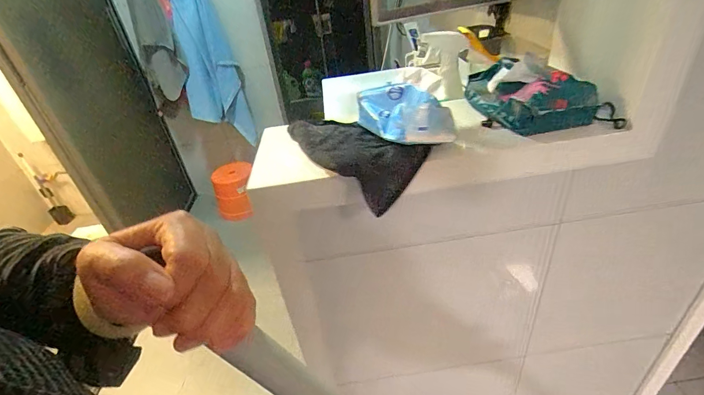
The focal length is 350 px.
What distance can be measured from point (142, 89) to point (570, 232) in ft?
6.83

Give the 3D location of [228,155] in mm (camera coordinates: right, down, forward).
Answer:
(-777, -264, 2216)

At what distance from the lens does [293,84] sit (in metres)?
2.31

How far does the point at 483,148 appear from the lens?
1.707ft

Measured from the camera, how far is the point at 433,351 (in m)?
0.77

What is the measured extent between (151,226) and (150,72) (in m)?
1.99

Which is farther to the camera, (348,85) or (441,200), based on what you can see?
(348,85)

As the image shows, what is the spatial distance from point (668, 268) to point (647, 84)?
1.394 ft

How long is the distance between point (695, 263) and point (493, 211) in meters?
0.48

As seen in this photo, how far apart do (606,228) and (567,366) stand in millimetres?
419

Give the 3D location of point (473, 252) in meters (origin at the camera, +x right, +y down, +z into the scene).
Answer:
(0.225, 0.102, 0.650)

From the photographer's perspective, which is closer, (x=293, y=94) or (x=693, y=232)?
(x=693, y=232)

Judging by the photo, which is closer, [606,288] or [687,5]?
[687,5]

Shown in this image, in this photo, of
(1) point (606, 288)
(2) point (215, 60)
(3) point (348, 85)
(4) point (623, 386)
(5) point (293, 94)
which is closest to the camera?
(1) point (606, 288)

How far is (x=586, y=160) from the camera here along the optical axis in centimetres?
50.7

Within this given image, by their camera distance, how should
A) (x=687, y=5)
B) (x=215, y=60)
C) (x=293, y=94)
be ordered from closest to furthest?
1. (x=687, y=5)
2. (x=215, y=60)
3. (x=293, y=94)

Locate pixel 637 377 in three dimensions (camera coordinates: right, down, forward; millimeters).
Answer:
(738, 466, 915)

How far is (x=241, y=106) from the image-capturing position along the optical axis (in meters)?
2.00

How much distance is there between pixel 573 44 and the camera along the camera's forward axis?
817mm

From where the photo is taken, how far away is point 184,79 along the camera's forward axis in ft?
6.09

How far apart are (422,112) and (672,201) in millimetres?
501

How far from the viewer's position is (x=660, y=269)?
0.71 m

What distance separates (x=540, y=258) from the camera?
667 millimetres
